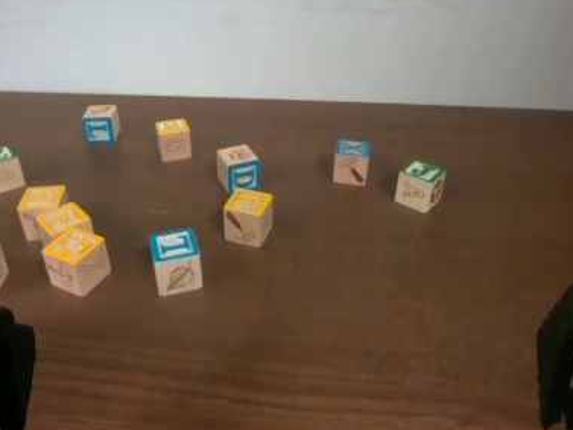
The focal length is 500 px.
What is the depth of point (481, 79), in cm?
60.8
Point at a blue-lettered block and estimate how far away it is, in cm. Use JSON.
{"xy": [175, 248], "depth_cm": 33.3}
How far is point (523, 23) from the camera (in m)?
0.571
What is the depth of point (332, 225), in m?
0.408
